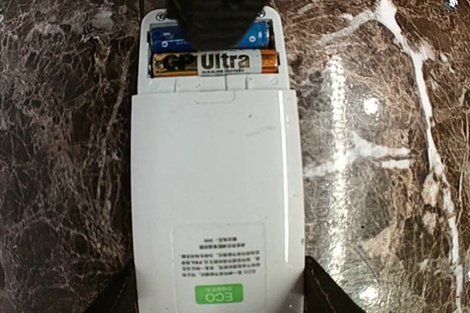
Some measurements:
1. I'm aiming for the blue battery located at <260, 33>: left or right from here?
right
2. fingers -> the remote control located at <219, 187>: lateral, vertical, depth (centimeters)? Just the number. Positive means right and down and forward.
[-0.1, -3.4, +0.7]
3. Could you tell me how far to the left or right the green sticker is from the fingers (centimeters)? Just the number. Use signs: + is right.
-0.1
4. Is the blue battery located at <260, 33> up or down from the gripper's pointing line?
up
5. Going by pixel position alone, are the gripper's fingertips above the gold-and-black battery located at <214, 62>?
no
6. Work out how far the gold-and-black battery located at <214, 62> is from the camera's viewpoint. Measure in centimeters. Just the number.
9.6
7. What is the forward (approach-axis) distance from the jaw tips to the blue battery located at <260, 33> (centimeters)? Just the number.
4.0
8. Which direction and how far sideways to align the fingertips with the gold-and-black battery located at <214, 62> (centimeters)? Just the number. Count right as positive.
-0.3
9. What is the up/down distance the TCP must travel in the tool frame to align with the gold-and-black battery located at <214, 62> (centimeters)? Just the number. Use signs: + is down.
-6.6
